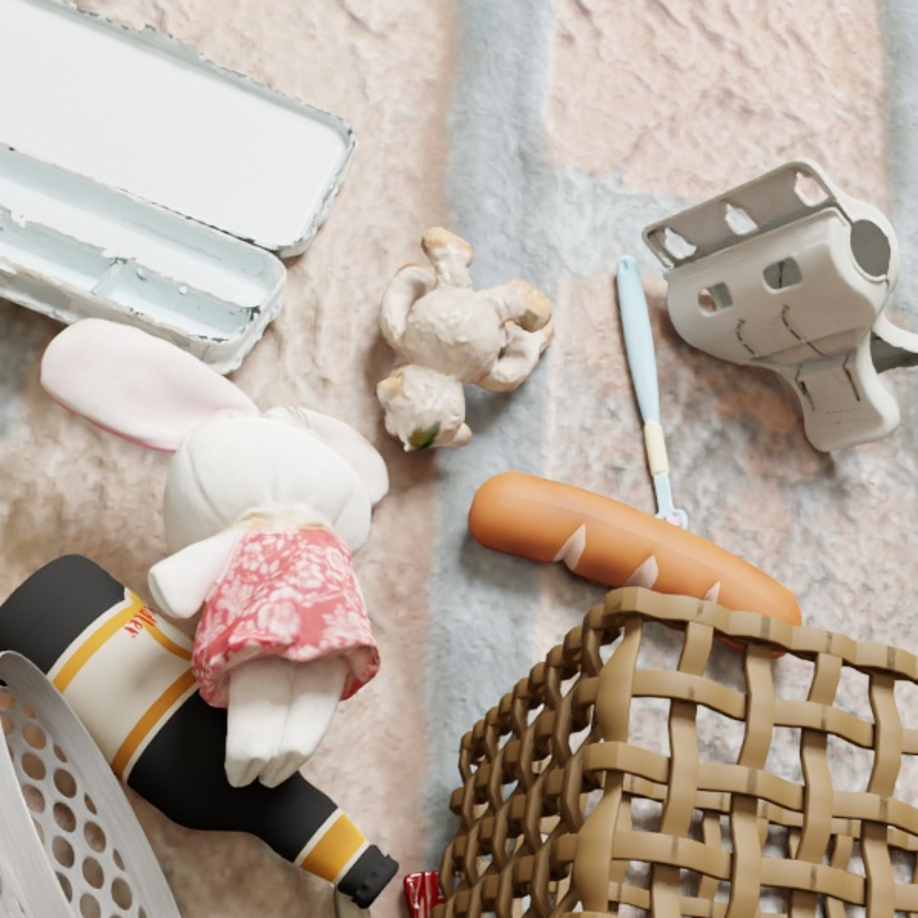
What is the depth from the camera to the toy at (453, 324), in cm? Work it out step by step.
Edge pixels: (520, 279), (405, 450)
Real span across the view ≈ 9.6 cm
Apparent span = √((520 − 405)² + (450 − 279)²) = 206 px
Focal length ≈ 1410 px
Distance from the camera = focal length × real span / apparent span = 1410 × 9.6 / 206 = 65.7 cm
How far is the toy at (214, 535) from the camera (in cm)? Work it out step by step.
Edge pixels: (87, 318), (297, 772)
Real span across the view ≈ 19.7 cm
Apparent span = √((297 − 87)² + (772 − 318)²) = 500 px
Distance from the camera = focal length × real span / apparent span = 1410 × 19.7 / 500 = 55.6 cm
